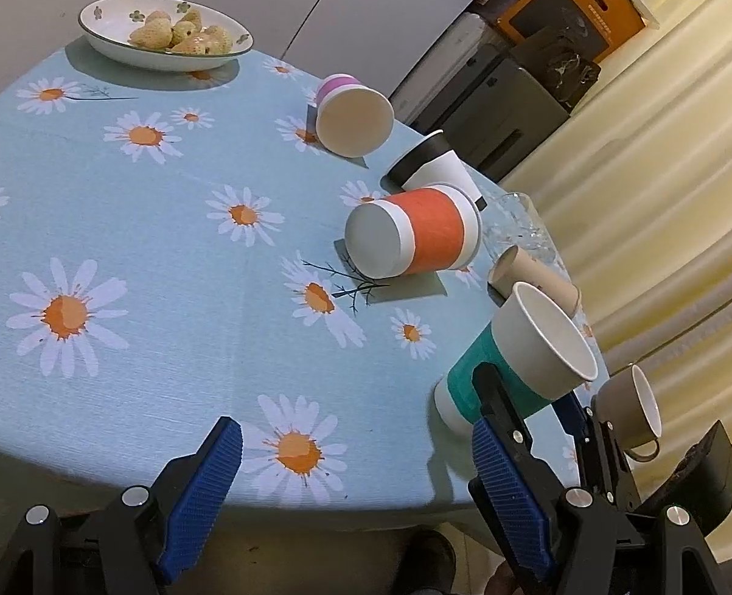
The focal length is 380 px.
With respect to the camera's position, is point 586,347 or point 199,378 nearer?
point 199,378

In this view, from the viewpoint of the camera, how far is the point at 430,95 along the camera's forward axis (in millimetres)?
1339

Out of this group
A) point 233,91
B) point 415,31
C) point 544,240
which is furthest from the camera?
point 415,31

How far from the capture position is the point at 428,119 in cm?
131.9

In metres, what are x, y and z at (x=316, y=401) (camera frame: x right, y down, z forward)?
(-0.026, 0.056, 0.195)

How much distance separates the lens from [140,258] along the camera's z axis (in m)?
0.178

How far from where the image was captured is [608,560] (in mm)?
47

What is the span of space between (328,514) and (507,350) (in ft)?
0.419

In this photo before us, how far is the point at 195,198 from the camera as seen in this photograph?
223 mm

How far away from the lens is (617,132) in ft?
3.226

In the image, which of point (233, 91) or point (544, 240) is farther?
point (544, 240)

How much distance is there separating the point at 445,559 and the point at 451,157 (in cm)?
67.2

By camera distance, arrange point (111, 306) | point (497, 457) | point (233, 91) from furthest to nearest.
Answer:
point (233, 91), point (111, 306), point (497, 457)

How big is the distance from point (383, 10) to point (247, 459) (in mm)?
1612

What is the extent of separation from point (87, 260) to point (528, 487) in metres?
0.213

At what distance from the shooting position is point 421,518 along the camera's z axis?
21.0 cm

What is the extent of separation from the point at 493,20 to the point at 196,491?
1532 millimetres

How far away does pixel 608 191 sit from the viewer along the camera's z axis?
1016mm

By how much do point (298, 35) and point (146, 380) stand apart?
157.6 centimetres

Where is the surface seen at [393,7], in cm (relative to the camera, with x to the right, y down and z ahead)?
(11.6, -117.1, 117.9)

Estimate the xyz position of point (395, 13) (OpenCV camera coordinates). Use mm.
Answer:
(124, -1155, 1199)

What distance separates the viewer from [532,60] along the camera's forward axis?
1006 mm

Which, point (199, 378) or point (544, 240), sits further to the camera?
point (544, 240)
